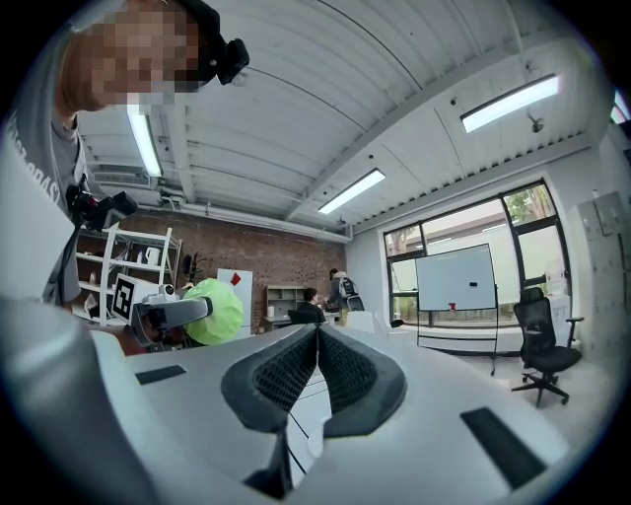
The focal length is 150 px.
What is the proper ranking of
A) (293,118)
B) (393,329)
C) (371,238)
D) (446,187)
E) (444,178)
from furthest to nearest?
(371,238) → (393,329) → (446,187) → (444,178) → (293,118)

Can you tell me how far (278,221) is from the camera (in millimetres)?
2948

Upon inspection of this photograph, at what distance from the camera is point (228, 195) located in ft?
8.373

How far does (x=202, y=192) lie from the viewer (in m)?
2.354

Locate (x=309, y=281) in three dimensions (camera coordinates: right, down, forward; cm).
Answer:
(-17.7, 70.0, 356.7)

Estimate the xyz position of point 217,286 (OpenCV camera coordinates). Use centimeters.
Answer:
(-13.5, 4.6, 17.9)

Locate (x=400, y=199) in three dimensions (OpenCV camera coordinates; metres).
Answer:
(1.744, -1.098, 2.751)

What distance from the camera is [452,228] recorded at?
7.803 ft

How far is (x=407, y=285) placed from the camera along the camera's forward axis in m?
3.092

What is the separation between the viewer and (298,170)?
6.734 ft

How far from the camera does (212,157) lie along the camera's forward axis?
1616mm

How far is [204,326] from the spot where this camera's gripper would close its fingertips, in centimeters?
13.8

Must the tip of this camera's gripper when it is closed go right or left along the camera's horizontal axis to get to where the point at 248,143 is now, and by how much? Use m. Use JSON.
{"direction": "left", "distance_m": 0.831}

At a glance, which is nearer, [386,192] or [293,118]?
[293,118]

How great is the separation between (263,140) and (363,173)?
149.0cm

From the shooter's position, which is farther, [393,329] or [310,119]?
[393,329]

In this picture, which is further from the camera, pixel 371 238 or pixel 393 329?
pixel 371 238

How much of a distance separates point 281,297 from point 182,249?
7.095ft

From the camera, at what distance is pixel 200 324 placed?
0.470 ft

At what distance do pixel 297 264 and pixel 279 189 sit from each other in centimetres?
173.3

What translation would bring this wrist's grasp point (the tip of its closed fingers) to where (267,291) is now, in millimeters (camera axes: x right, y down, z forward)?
(-959, 716, 2723)

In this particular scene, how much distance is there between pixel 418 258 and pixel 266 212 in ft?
10.755

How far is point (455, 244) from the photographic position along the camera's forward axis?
2.313 m

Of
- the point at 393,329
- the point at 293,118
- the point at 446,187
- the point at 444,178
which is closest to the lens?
the point at 293,118

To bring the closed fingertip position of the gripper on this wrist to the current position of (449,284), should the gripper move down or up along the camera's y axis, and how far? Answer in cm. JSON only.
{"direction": "down", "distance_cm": 44.1}

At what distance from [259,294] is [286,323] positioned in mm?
799

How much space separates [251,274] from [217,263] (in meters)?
0.903
